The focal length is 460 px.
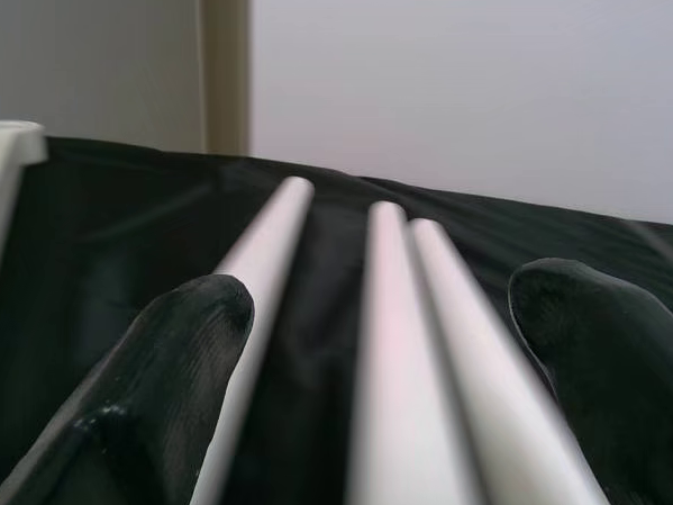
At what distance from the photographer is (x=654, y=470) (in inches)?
2.35

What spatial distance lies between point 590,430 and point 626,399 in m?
0.012

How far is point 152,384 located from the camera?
0.059 m

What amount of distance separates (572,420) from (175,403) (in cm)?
6.6

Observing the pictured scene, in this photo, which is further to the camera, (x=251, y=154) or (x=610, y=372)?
(x=251, y=154)

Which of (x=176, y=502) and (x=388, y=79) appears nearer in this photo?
(x=176, y=502)

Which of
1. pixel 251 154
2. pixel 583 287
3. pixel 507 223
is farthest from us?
pixel 251 154

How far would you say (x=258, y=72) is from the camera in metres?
0.519

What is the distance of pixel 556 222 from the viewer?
43.1 centimetres

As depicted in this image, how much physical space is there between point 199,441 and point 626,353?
0.065m

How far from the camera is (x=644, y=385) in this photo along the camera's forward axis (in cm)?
6.0

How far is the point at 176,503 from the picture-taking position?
0.215 feet

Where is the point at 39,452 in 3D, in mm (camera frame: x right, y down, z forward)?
(-35, 24, 54)

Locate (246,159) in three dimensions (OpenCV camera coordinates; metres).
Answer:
(-0.106, -0.110, 0.538)

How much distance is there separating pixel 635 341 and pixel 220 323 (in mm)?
64

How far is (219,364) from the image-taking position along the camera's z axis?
0.079 metres

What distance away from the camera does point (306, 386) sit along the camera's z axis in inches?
7.65

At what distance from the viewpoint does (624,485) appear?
65 millimetres

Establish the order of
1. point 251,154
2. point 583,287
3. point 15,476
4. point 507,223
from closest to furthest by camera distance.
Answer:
point 15,476, point 583,287, point 507,223, point 251,154

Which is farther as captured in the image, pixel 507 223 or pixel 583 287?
pixel 507 223

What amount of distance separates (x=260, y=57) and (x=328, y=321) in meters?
0.380

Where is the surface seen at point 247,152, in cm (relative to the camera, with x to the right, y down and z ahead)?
(-11.1, -12.5, 56.9)
